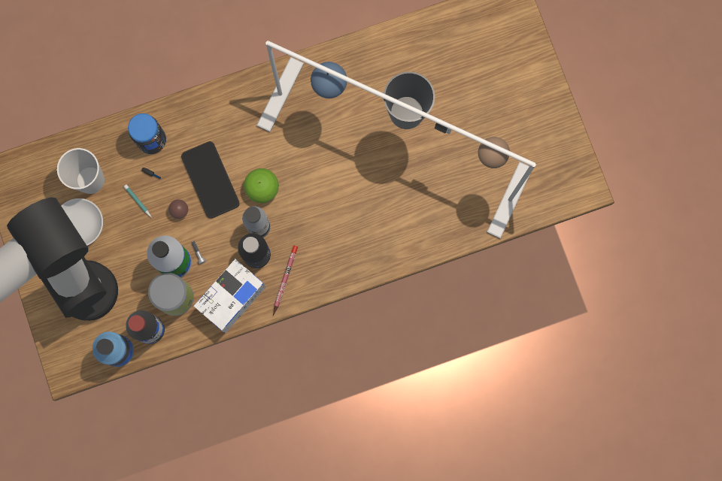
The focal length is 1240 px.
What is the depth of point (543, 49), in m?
2.556
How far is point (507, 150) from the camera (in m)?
2.163
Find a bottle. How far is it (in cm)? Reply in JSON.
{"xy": [256, 221], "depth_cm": 235.1}
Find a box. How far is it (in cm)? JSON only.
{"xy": [230, 296], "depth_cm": 240.8}
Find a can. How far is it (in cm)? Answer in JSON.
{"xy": [171, 294], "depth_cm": 236.9}
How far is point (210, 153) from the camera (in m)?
2.514
